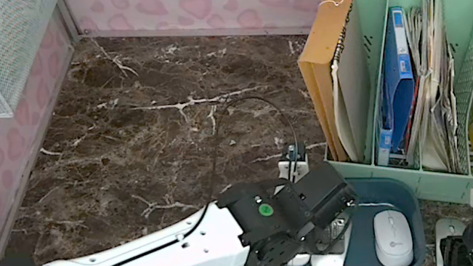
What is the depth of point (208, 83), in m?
1.146
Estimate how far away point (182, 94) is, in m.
1.129
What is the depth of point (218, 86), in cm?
113.3
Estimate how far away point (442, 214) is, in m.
0.951
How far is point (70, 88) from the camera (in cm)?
114.4
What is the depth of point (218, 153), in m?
1.032
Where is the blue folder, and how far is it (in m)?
(398, 89), 0.869 m
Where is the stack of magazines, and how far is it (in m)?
(439, 140), 0.866 m
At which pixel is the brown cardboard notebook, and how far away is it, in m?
(316, 68), 0.743 m
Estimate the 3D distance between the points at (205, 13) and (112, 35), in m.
0.220
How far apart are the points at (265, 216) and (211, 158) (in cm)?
48.7
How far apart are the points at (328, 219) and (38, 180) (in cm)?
64.2
